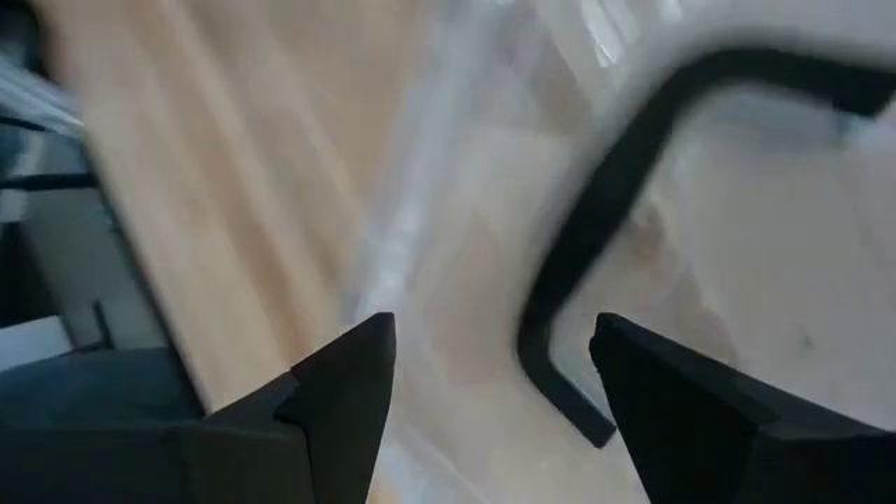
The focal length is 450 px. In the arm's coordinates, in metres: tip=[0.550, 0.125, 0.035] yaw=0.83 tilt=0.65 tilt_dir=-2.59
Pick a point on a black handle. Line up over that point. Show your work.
Black handle: at (615, 223)
Going straight down, the gripper lands at: (555, 299)
Gap right in the image ≈ 0.016 m
Gap up in the image ≈ 0.024 m
Image right, in the arm's axes = (cos(yaw), sin(yaw)) = (cos(0.83), sin(0.83)) = (0.675, 0.738)
Image up, in the arm's axes = (-sin(yaw), cos(yaw)) = (-0.738, 0.675)
Move = gap right * image right + gap up * image up = 0.016 * (0.675, 0.738) + 0.024 * (-0.738, 0.675) = (-0.007, 0.028) m
Goal = tip + move = (0.550, 0.125) + (-0.007, 0.028) = (0.543, 0.153) m
Distance to move = sqrt((-0.007)^2 + 0.028^2) = 0.029 m
Lined up already (within 0.02 m)? 0.029 >= 0.02, so no
